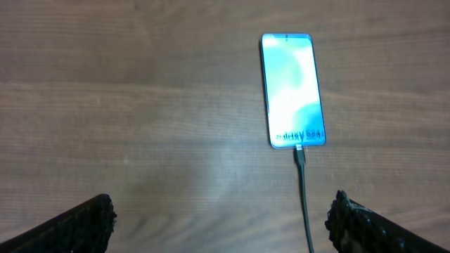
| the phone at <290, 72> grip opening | 74 mm. |
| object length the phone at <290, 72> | 159 mm. |
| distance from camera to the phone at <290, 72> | 312 mm. |
